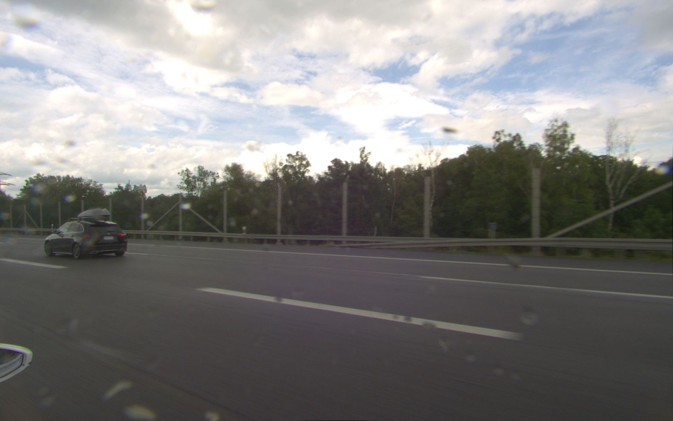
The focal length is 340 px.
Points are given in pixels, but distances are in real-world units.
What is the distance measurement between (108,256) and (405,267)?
11.8 metres

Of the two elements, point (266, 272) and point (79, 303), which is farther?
point (266, 272)

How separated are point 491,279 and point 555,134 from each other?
45.8 metres

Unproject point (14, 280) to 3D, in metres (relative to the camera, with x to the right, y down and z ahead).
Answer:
(-8.00, 1.51, 8.55)

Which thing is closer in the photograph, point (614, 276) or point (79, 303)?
point (79, 303)

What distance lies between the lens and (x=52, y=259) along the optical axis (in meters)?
13.1

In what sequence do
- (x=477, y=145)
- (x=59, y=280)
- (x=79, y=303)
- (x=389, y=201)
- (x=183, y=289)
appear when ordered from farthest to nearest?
1. (x=389, y=201)
2. (x=477, y=145)
3. (x=59, y=280)
4. (x=183, y=289)
5. (x=79, y=303)

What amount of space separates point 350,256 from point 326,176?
43.7 meters

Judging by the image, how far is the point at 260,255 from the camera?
47.9 feet

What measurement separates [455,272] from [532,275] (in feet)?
6.43

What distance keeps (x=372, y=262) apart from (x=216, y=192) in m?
48.4

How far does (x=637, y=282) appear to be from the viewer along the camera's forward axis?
8178 mm

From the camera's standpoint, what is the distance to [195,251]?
1669cm

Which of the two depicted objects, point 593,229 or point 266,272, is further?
point 593,229

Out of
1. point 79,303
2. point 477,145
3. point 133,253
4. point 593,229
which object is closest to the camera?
point 79,303

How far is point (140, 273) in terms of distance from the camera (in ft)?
31.4

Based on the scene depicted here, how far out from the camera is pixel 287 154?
2609 inches

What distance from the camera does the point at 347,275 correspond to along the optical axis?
915cm

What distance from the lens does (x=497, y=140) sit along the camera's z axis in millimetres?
51723

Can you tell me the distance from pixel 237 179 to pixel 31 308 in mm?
54772

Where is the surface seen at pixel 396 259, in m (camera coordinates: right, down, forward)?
(2.29, 1.56, 13.18)

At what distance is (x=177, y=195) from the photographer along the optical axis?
3340 cm

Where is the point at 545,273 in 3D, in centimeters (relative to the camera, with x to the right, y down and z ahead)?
(575, 151, 950)
